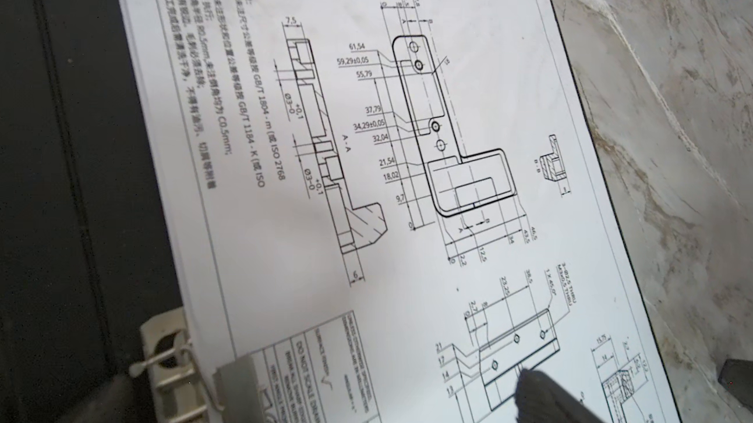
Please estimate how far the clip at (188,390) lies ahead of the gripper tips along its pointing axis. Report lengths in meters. 0.006 meters
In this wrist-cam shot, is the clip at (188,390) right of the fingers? No
